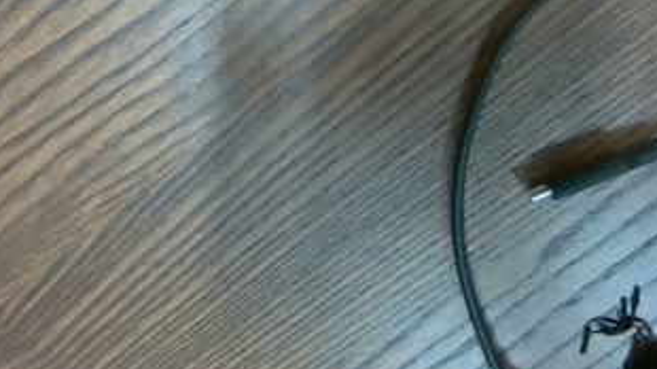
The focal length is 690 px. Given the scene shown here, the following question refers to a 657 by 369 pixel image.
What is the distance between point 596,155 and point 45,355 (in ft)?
0.665

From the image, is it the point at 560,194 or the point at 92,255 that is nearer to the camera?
the point at 560,194

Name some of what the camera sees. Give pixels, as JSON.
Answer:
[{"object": "curved cable", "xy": [460, 183]}]

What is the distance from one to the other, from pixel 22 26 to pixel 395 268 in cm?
14.3

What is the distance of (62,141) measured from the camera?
0.726ft

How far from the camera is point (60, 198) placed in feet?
0.752

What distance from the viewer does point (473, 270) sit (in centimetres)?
23.0

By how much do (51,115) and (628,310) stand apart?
0.198 metres

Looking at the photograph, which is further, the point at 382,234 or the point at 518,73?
the point at 382,234

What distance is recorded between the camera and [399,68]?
207 mm

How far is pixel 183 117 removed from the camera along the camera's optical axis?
21.6cm

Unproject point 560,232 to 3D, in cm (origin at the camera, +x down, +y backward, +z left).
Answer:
(1.4, -22.4, -7.3)

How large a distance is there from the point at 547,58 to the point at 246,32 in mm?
90

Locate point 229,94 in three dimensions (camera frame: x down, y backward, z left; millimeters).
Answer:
(-28, -212, 31)

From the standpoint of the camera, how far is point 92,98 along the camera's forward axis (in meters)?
0.215

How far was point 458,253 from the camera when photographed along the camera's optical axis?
221 mm

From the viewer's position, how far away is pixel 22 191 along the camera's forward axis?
0.752ft
